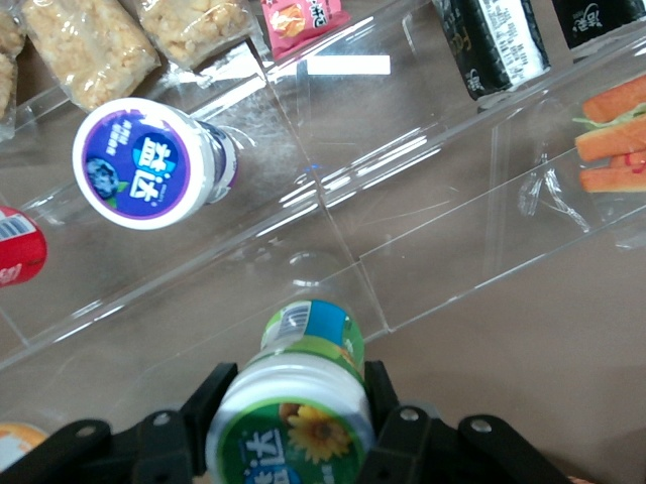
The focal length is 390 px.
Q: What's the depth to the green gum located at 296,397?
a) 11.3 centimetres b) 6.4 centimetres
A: a
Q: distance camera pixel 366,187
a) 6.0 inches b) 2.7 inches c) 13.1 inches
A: c
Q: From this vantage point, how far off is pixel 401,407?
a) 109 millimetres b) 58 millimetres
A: a
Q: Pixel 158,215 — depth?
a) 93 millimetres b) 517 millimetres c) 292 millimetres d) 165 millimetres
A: d
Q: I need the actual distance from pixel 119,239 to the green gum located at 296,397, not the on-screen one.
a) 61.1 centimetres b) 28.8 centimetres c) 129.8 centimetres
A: b
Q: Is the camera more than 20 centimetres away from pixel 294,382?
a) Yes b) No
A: b
